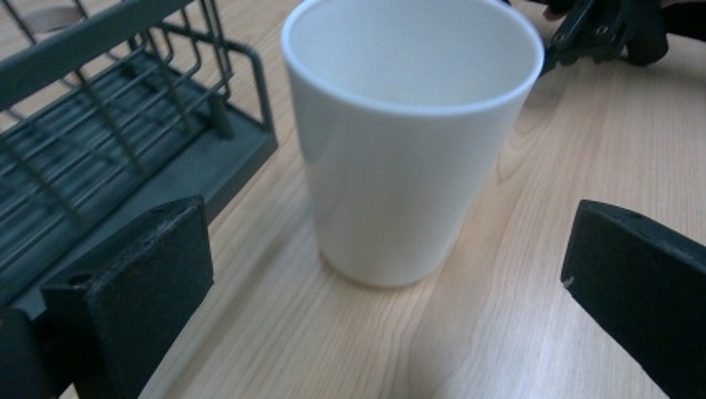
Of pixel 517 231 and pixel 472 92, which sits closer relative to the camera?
pixel 472 92

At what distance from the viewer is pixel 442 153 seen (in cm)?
9.6

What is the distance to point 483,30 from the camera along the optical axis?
121 millimetres

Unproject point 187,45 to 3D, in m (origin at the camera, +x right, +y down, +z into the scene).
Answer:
(-0.130, -0.121, 0.281)

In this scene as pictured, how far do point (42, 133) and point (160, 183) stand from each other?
73 mm

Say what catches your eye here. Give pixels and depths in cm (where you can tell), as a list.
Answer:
- cup [408, 140]: 9.2 cm
- basket [107, 140]

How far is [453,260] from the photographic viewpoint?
17.3 cm

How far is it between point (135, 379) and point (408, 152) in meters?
0.076

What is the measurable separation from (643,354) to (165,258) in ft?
0.310

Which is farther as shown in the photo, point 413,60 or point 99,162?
point 99,162

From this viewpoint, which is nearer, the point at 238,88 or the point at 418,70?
the point at 418,70

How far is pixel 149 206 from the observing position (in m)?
0.167

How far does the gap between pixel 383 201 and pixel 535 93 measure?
0.657 ft

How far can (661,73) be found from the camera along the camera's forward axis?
27.2cm

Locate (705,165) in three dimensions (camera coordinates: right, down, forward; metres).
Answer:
(0.210, -0.021, 0.215)

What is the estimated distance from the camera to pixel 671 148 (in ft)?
0.731

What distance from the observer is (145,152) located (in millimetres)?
173

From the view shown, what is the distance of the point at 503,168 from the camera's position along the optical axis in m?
0.211
